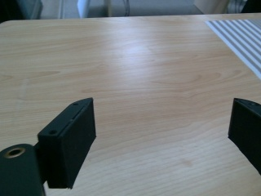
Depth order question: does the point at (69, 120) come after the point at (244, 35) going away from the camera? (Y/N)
N.
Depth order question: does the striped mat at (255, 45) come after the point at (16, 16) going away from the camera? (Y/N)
N.
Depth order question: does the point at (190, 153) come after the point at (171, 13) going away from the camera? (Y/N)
N.
